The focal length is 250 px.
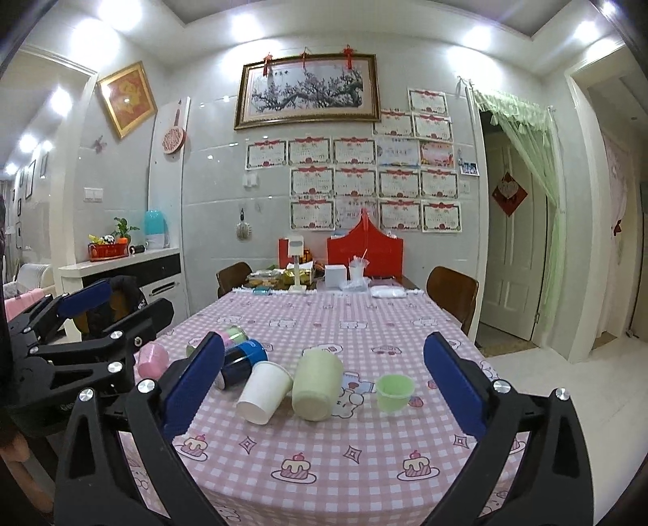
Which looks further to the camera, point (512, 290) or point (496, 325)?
point (496, 325)

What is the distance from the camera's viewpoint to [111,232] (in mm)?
1220

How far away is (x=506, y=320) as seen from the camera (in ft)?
6.374

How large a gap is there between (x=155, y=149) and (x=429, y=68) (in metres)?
2.178

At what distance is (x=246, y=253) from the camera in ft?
5.256

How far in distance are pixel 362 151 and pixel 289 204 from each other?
0.565 meters

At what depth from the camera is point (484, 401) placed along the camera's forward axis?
62 millimetres

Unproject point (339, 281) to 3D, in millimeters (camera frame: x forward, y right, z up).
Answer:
(1137, 71, -77)

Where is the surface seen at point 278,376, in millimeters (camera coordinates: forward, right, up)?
(360, -71, -174)

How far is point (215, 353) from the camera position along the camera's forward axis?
3.93 inches

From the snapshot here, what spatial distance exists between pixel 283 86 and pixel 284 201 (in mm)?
833

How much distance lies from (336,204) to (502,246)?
68.37 inches

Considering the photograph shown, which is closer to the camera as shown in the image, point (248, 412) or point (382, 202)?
point (248, 412)

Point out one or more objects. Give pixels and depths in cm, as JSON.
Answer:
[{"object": "pale green cup", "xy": [317, 383], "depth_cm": 32.8}, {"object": "small green cup", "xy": [394, 393], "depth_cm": 35.6}, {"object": "small pink cup", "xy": [153, 359], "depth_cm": 36.7}, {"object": "blue can", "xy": [243, 362], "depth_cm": 41.2}, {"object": "pink checked tablecloth", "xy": [344, 453], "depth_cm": 26.0}, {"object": "white paper cup", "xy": [263, 391], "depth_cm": 32.6}]

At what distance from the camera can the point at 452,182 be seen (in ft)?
4.611

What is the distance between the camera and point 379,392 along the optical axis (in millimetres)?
338

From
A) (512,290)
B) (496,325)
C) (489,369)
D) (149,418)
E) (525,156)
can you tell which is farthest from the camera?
(496,325)

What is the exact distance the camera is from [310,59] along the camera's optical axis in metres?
1.322
